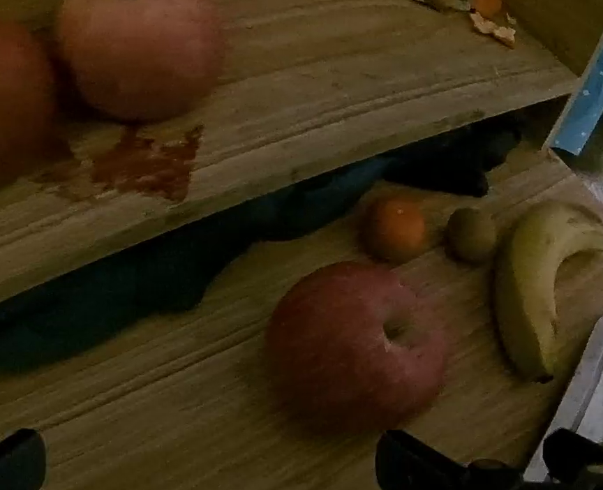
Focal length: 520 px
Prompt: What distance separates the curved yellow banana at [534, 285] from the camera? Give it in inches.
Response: 9.3 in.

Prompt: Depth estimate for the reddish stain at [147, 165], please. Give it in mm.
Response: 189 mm.

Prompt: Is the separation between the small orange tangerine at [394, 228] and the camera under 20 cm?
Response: No.

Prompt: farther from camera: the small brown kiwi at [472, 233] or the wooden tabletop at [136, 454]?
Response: The small brown kiwi.

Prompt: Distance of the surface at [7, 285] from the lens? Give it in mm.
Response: 156 mm.

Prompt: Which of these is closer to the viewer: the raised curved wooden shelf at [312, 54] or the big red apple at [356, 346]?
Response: The big red apple.

